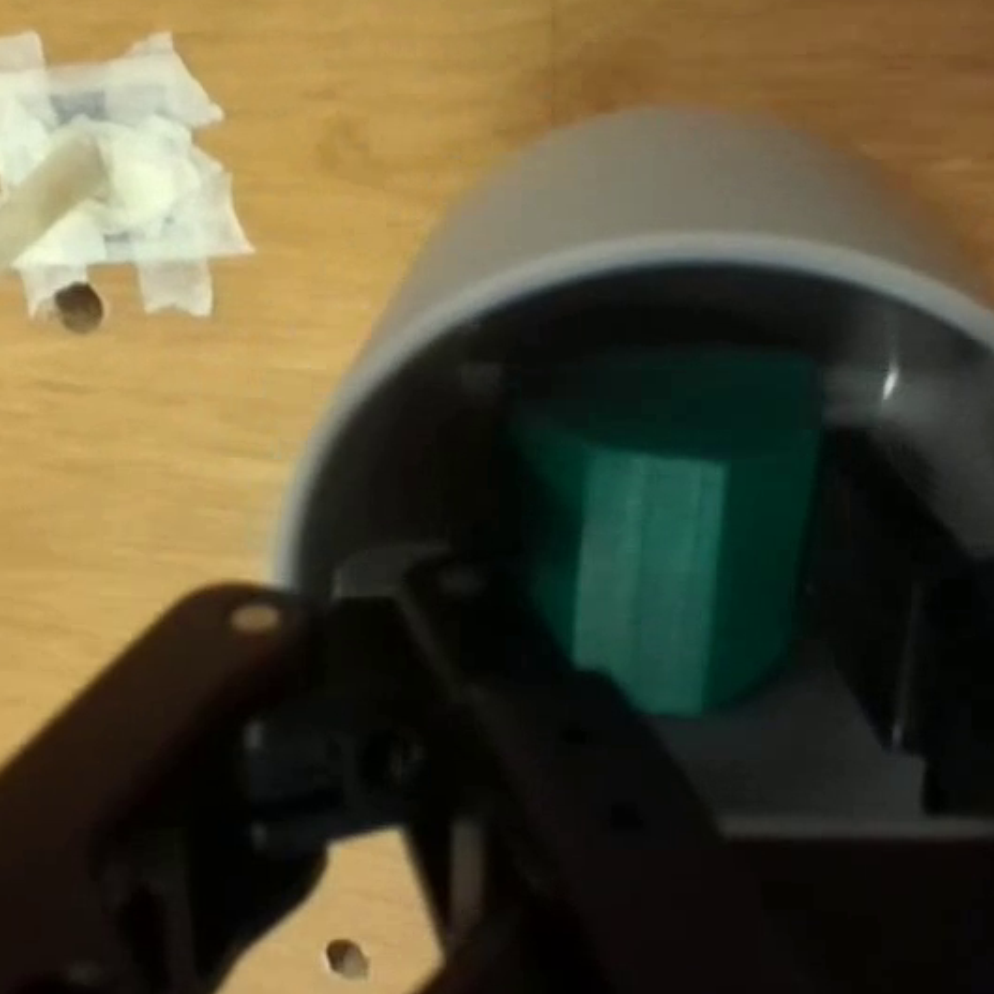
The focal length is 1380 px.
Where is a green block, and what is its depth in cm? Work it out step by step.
Position in the image: (664, 436)
Opposite edges: (526, 530), (807, 530)
Apparent size = 807 − 526 = 281 px
Physical size ≈ 3.1 cm
Depth = focal length × physical size ÷ apparent size = 1380 × 3.1 ÷ 281 = 15.2 cm
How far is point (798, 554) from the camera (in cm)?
15.3
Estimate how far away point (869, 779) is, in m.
0.152
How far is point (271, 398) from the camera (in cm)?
22.0
